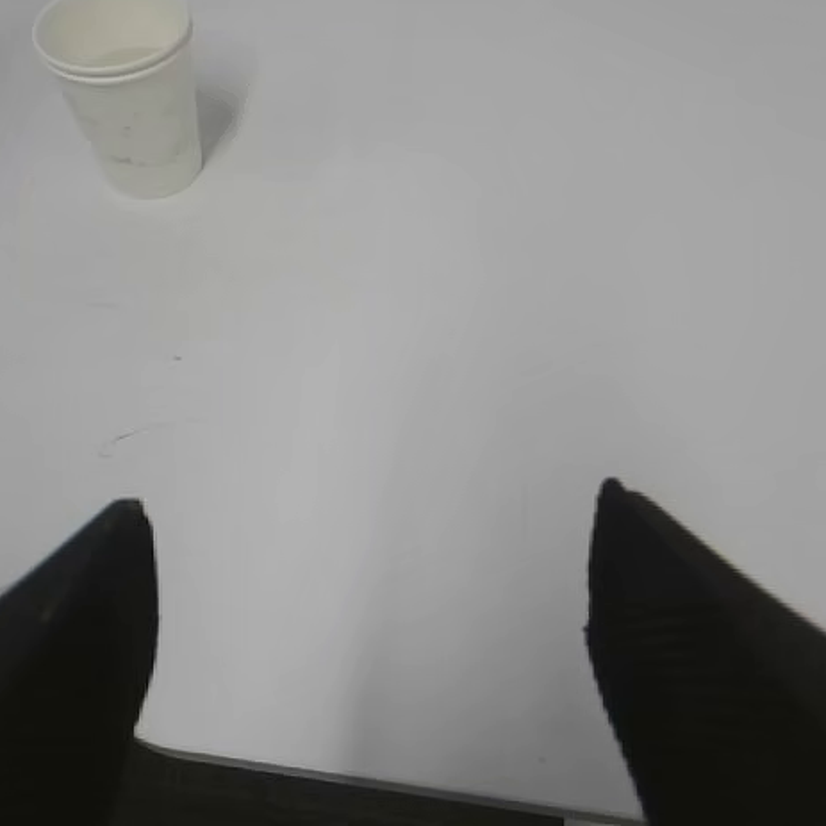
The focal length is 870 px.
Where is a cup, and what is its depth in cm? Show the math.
Position in the image: (131, 91)
Endpoints: (73, 119), (192, 53)
Apparent size = √((192 − 73)² + (119 − 53)²) = 136 px
Actual size ≈ 6.3 cm
Depth = focal length × actual size / apparent size = 870 × 6.3 / 136 = 40.3 cm
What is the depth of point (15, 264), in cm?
42.8
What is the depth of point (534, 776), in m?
0.303
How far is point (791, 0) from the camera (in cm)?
54.8
